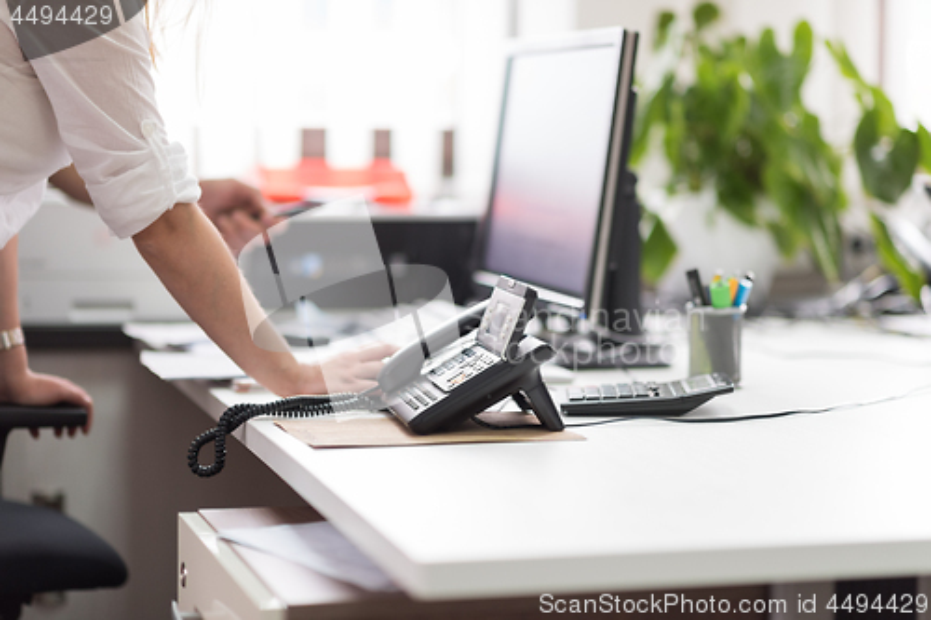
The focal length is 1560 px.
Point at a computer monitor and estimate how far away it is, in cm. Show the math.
Position in the image: (568, 177)
Edges: (565, 36), (594, 330)
Size in pixels = √((594 − 565)² + (330 − 36)²) = 295 px
Actual size ≈ 41.9 cm
Depth = focal length × actual size ÷ size in pixels = 1560 × 41.9 ÷ 295 = 221.6 cm
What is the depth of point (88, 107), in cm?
170.8
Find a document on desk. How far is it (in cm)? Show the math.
Position in the image: (315, 552)
Edges: (220, 531), (397, 587)
Size in pixels = √((397 − 220)² + (587 − 531)²) = 186 px
Actual size ≈ 18.2 cm
Depth = focal length × actual size ÷ size in pixels = 1560 × 18.2 ÷ 186 = 152.6 cm
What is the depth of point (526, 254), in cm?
232.2
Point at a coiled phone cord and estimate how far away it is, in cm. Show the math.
Position in the image: (267, 408)
Edges: (188, 449), (364, 393)
Size in pixels = √((364 − 188)² + (449 − 393)²) = 185 px
Actual size ≈ 20.9 cm
Depth = focal length × actual size ÷ size in pixels = 1560 × 20.9 ÷ 185 = 176.2 cm
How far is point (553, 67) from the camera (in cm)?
229.1
